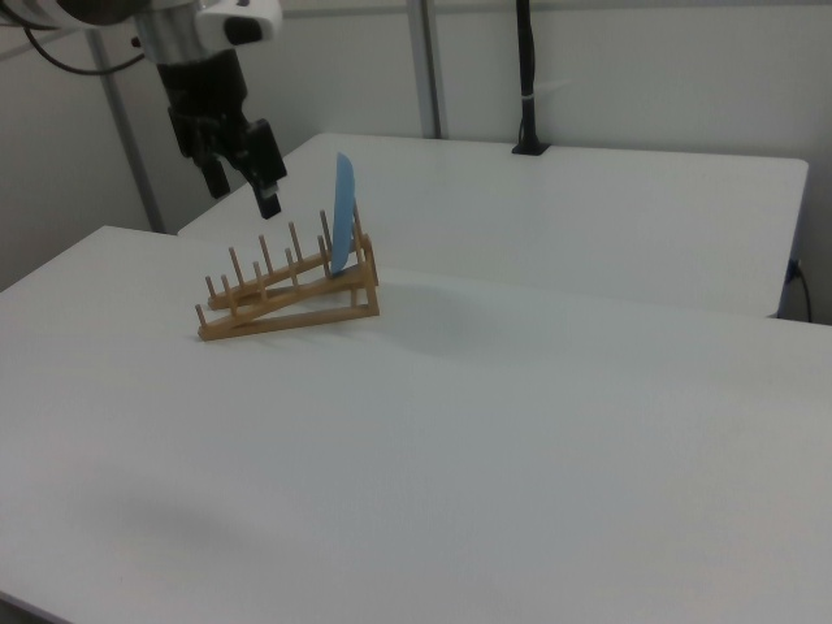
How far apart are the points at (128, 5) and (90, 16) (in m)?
0.03
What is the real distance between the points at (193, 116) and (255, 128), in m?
0.06
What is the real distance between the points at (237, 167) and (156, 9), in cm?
15.9
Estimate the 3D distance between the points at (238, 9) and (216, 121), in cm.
11.3
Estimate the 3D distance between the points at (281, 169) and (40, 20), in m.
0.24
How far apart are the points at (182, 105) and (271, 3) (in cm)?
12.7
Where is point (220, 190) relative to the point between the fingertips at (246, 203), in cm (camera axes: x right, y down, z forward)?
-3.4, -1.7, 2.3
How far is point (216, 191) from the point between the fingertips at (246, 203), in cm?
4.5
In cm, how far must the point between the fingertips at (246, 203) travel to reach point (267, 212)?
5.1
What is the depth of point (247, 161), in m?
0.78
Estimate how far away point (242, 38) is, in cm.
71.3
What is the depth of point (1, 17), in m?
0.66
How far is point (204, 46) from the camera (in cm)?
71.0
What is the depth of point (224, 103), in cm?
74.9
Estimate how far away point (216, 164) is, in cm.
85.6
